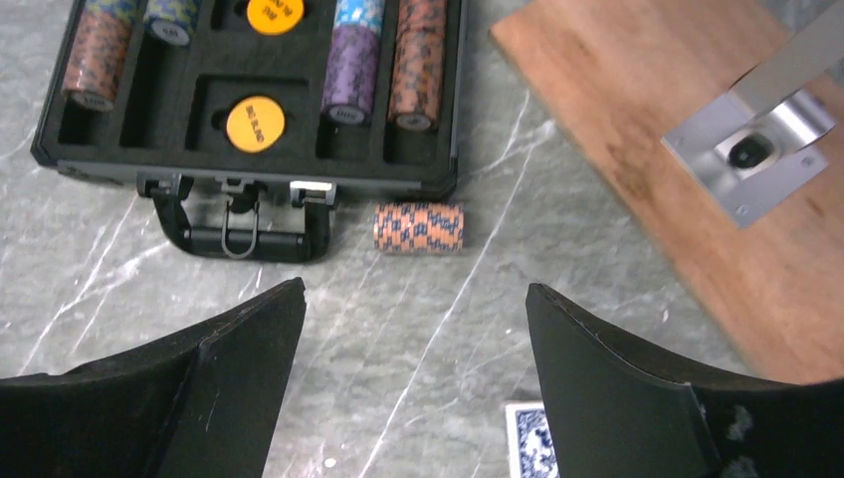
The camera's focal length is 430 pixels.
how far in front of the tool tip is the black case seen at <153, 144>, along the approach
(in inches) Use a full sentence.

In the pointing direction, the distance still to close between the jaws and the black case seen at <153, 144> is 8.1 inches.

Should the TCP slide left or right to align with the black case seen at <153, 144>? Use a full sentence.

In this image, the black case seen at <153, 144> sits on the gripper's left.

